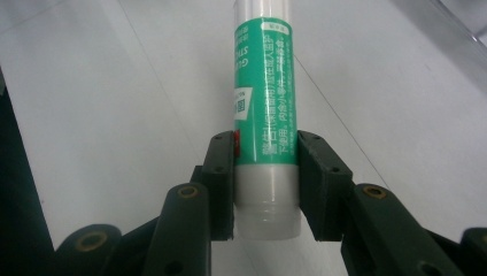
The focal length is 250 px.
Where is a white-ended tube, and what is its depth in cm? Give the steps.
Position in the image: (265, 131)
Edges: (234, 120), (295, 118)
Apparent size = sqrt((295 - 234)^2 + (120 - 118)^2) = 61 px
Physical size: about 2.1 cm
Depth = focal length * physical size / apparent size = 250 * 2.1 / 61 = 8.6 cm
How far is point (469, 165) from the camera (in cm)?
14.6
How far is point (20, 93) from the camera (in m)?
0.189
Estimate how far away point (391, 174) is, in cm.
14.9
